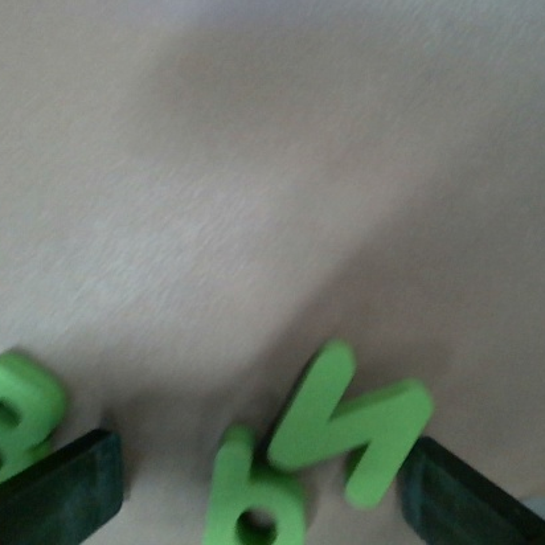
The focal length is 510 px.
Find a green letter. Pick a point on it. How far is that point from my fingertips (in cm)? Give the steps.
Where the fingertips would meet: pixel (269, 426), depth ≈ 16.4 cm
Green letter: pixel (381, 422), depth ≈ 11.9 cm
Ahead = object depth - fingertip depth = 11.9 - 16.4 = -4.5 cm
Right of the fingertips ≈ 2.9 cm
Down from the fingertips ≈ -1.8 cm
Straight-line distance = √(ahead² + right² + down²) = √((-4.5)² + 2.9² + (-1.8)²) = 5.6 cm
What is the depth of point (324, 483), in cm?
12.9
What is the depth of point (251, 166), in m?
0.12
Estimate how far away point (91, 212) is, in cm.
12.3
